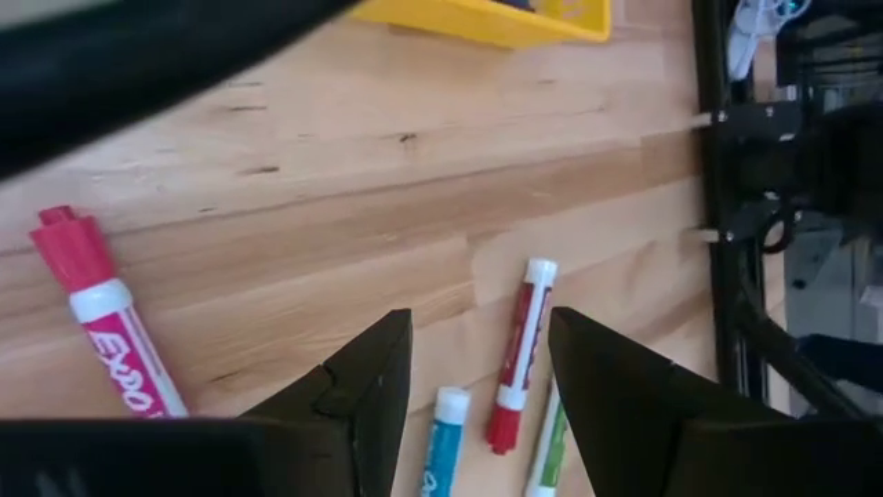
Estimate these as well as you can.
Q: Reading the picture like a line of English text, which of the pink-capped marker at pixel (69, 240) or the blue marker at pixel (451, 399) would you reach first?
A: The pink-capped marker.
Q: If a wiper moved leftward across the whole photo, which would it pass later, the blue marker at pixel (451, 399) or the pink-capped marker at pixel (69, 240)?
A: The pink-capped marker.
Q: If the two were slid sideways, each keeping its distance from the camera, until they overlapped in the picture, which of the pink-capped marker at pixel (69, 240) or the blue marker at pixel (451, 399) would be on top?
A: The pink-capped marker.
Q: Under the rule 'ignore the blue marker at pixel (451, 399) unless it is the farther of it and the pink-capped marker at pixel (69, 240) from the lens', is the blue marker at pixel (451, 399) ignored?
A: No.
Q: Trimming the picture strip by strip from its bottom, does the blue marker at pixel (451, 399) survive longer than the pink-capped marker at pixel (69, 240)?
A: No.
